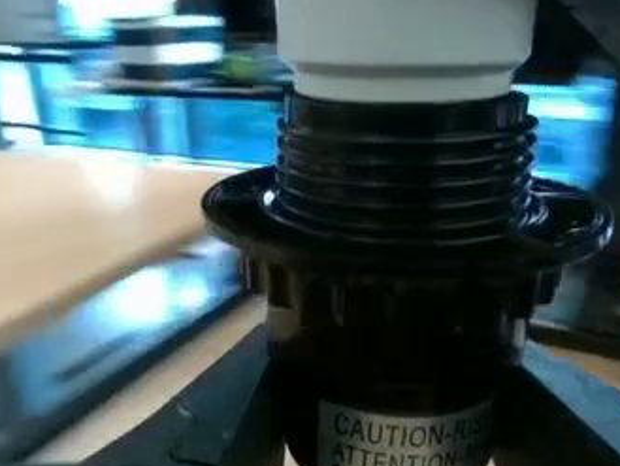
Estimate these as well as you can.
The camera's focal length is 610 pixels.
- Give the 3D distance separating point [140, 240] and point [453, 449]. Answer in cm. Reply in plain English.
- distance from point [140, 240] to point [453, 449] is roughly 68.3 centimeters
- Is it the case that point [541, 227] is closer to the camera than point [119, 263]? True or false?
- True
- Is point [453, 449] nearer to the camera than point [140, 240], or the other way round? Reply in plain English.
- Measured from the camera, the closer of point [140, 240] and point [453, 449] is point [453, 449].
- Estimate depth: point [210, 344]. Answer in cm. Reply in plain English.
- From the look of it, point [210, 344] is 60.6 centimeters from the camera.
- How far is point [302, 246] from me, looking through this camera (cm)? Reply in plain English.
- The z-distance from the camera to point [302, 246] is 7.6 centimeters.
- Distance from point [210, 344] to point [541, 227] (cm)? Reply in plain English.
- The real-world distance between point [541, 227] and point [210, 344] is approximately 55.3 centimeters.
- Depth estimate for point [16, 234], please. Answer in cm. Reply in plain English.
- Relative to the camera, point [16, 234] sits at a depth of 76.3 centimeters.
